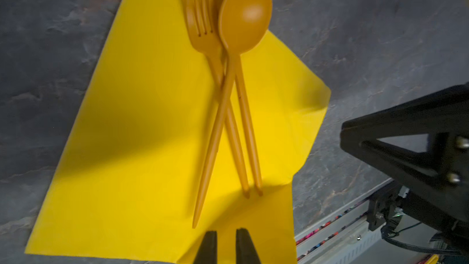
Distance of the spoon at column 244, row 11 from the lens? approx. 13.1 centimetres
Sideways distance, fingertips to the spoon at column 244, row 11? right: 1.7 centimetres
If I'm looking through this camera, how far away is the fork at column 200, row 20? approx. 13.1 centimetres
Relative to the TCP, is the fork at column 200, row 20 off to the right? no
